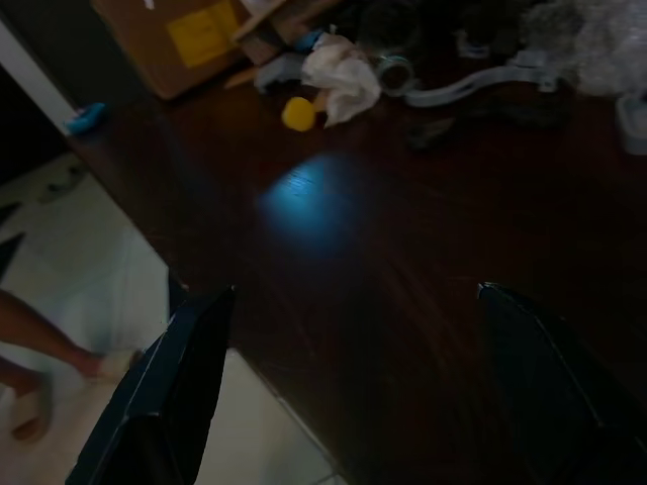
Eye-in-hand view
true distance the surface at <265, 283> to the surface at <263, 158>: 6.7 inches.
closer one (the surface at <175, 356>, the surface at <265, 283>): The surface at <175, 356>.
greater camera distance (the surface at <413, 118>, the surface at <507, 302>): The surface at <413, 118>.
